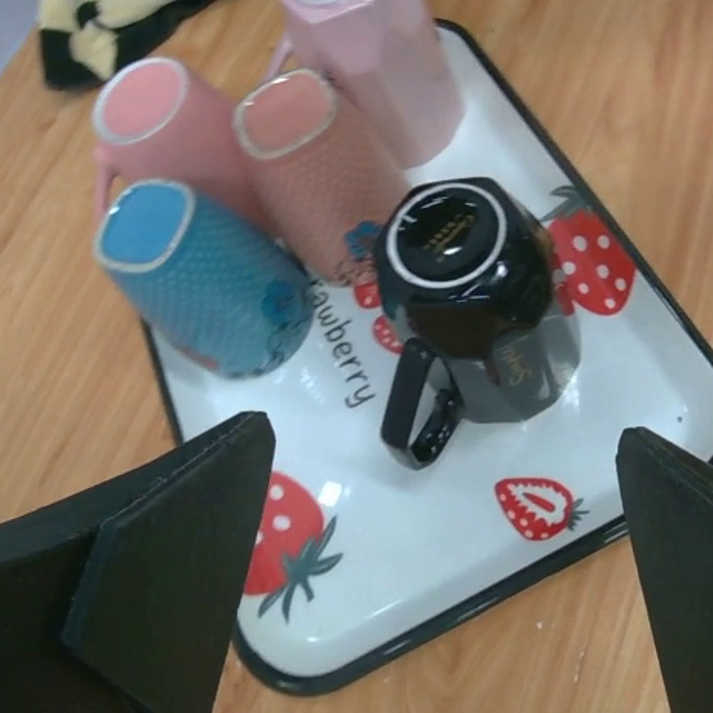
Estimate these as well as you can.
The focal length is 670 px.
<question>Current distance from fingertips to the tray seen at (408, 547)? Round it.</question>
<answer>19 cm</answer>
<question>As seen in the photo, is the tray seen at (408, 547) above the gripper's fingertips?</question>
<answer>no</answer>
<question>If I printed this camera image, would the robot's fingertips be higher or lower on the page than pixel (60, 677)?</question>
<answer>higher</answer>
